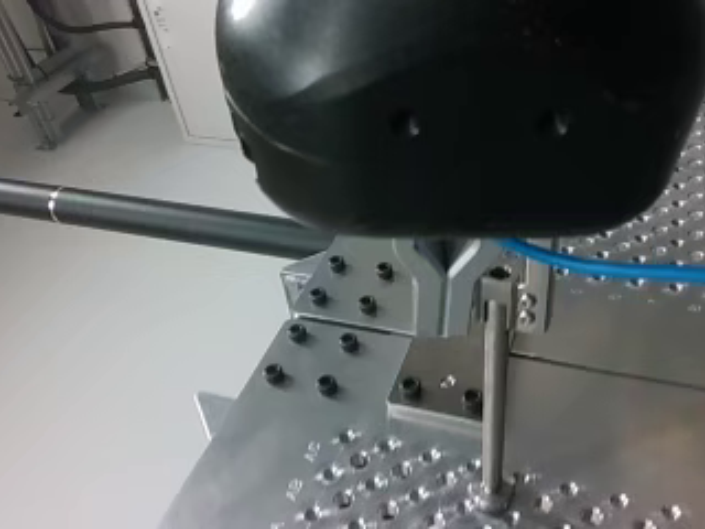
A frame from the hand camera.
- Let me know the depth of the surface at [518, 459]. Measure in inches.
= 11.5
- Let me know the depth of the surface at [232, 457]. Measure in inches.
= 12.3
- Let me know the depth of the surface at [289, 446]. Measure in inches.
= 12.3
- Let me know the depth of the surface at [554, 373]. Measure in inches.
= 12.8
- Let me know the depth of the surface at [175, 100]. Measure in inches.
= 74.5
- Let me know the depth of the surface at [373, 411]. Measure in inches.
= 12.6
